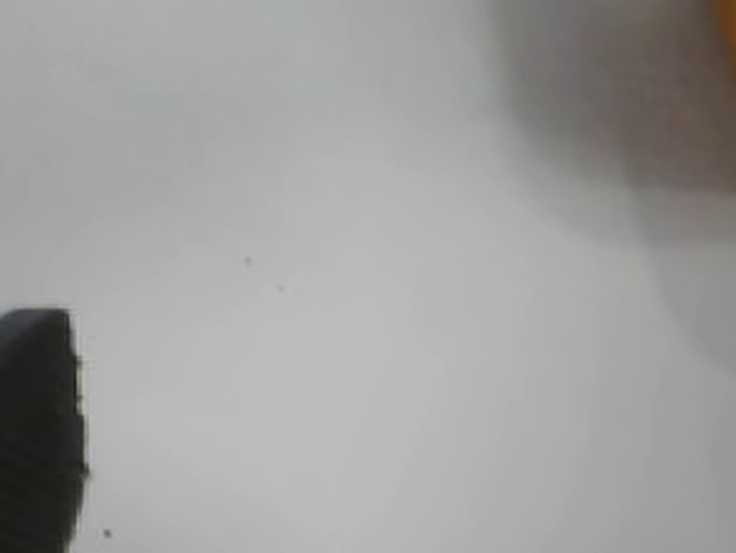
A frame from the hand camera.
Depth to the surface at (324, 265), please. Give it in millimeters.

I'd say 421 millimeters.

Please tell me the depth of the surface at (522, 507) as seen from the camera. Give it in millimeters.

About 384 millimeters from the camera.

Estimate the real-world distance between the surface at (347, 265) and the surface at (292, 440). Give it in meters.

About 0.062 meters, straight-line.

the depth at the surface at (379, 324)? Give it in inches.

The depth is 16.2 inches.

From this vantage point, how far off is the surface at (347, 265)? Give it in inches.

The depth is 16.6 inches.

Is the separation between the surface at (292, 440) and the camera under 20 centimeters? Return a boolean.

false

